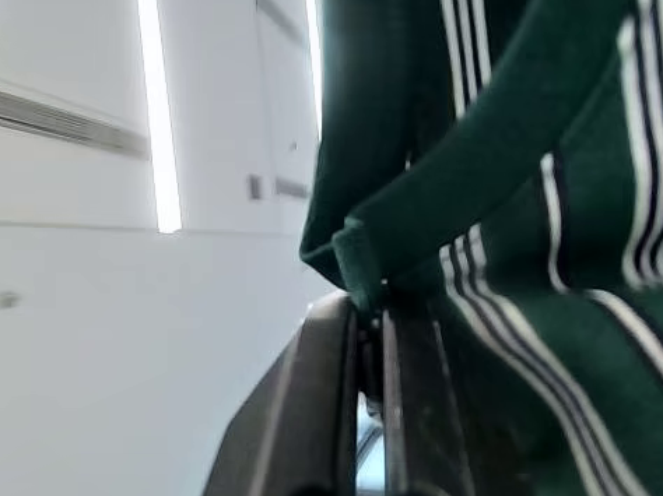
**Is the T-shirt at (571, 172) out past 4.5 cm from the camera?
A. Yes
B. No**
A.

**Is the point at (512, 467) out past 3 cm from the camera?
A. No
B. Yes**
B.

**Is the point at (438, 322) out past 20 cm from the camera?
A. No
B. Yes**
A.

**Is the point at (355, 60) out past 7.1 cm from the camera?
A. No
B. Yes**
B.

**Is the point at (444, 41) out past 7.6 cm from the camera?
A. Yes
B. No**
A.

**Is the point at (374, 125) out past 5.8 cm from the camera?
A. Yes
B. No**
A.

